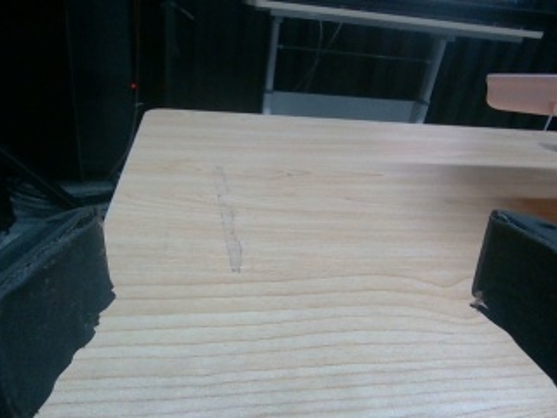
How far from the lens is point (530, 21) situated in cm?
123.5

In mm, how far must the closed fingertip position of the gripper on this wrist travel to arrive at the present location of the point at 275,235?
158

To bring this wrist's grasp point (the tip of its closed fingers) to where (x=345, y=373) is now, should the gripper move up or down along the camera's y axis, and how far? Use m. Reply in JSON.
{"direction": "down", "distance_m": 0.069}

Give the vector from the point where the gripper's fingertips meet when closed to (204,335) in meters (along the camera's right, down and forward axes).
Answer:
(-0.040, 0.056, 0.073)

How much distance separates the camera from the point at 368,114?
4.346 ft

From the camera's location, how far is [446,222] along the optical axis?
1.041ft

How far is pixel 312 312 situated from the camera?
8.28 inches

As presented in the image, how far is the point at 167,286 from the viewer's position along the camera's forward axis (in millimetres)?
214

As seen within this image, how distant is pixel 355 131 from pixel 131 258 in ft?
1.19

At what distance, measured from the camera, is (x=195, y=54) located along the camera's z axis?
4.036ft

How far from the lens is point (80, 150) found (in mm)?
1303

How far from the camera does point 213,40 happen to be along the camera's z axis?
1.22 metres

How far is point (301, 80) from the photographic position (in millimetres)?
1309

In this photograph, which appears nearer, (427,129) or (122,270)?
(122,270)

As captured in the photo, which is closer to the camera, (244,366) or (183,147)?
(244,366)

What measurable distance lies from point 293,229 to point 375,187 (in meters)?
0.12

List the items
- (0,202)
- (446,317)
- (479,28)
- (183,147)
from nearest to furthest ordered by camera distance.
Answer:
(446,317)
(183,147)
(0,202)
(479,28)

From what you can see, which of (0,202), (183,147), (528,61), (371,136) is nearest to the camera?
(183,147)

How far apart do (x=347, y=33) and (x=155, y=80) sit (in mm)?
654

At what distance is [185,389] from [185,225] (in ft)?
0.43

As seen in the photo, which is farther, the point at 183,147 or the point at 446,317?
the point at 183,147

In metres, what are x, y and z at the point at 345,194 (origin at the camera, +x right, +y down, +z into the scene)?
(0.059, -0.013, 0.343)

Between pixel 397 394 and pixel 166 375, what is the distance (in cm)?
10.4

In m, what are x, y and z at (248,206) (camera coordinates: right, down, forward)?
(-0.025, -0.002, 0.305)

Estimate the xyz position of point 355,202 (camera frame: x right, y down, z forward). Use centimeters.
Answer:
(6.6, -0.5, 32.9)

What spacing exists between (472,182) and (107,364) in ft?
1.22

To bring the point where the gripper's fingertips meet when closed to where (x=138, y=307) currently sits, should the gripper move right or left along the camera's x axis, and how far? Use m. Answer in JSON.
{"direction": "left", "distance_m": 0.077}
